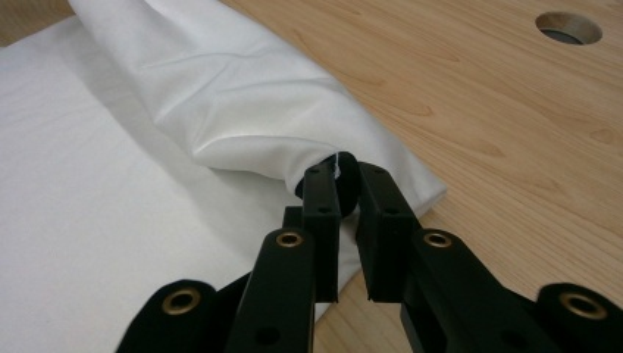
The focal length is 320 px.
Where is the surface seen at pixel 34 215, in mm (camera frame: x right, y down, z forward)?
(-152, 22, 175)

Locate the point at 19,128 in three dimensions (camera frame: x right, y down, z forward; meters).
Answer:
(-0.194, -0.032, 0.212)

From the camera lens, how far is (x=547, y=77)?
233 millimetres

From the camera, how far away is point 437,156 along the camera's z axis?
0.636ft

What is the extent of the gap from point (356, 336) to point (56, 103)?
0.249 metres

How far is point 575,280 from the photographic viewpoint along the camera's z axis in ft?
0.497

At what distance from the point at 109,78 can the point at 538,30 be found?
34.6 centimetres

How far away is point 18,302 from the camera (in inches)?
5.88

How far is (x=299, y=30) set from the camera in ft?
0.891

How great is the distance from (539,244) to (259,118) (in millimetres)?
153

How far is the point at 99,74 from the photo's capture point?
242mm

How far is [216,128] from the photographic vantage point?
0.463 ft

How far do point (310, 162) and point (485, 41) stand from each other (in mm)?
229

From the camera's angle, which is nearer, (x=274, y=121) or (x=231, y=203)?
(x=274, y=121)

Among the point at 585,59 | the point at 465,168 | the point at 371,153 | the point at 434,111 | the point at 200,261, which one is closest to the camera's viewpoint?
the point at 371,153

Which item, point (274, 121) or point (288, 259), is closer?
point (288, 259)

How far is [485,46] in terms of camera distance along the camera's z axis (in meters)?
0.254
